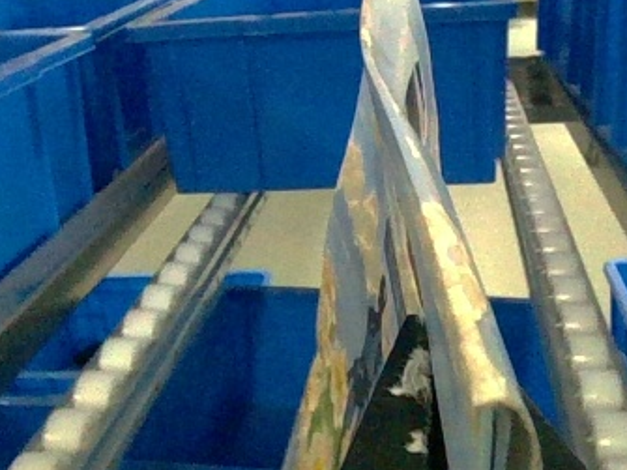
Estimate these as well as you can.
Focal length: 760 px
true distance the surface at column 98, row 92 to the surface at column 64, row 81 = 6.8 centimeters
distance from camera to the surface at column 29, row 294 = 55.6 centimeters
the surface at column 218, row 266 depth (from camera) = 67.6 centimeters
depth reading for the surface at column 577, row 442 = 39.8 centimeters
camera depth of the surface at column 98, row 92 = 73.0 centimeters
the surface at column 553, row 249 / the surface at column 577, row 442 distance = 22.2 centimeters
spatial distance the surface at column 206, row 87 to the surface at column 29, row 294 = 25.7 centimeters
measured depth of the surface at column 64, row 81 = 66.3 centimeters
